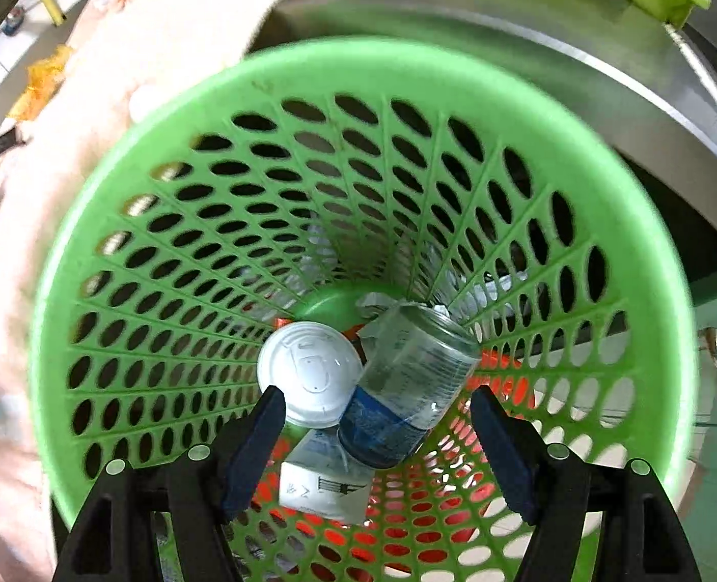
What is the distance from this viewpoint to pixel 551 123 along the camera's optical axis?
70 millimetres

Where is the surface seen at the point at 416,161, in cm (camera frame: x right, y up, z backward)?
(2.5, 5.8, -13.0)

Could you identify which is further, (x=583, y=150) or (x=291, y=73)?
(x=291, y=73)

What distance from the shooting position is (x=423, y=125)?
0.112 m

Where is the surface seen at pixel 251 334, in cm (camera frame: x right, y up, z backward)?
(-9.3, -3.7, -26.0)

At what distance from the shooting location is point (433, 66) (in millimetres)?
81

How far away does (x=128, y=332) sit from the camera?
0.468 feet

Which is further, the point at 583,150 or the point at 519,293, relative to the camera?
the point at 519,293

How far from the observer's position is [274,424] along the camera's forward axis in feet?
0.325

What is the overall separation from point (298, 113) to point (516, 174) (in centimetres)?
9.2

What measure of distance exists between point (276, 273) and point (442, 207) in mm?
144

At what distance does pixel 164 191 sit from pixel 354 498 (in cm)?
21.1

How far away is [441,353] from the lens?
172 mm

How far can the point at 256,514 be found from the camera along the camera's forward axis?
164 millimetres

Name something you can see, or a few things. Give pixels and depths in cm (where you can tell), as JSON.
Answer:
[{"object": "white lid", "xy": [310, 373]}, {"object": "white carton", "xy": [323, 488], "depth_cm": 17.6}]

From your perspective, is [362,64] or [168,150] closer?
[362,64]

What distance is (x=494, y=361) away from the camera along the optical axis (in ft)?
0.629

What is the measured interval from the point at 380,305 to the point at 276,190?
156mm
